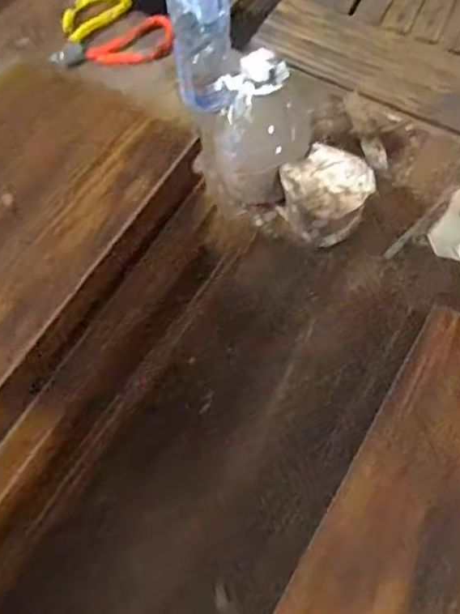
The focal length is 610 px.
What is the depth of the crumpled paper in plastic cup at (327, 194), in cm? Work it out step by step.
Edges: (326, 144), (326, 247)
Actual span ≈ 9.7 cm
Apparent span = 247 - 144 = 103 px
Distance = focal length × actual span / apparent span = 610 × 9.7 / 103 = 57.4 cm
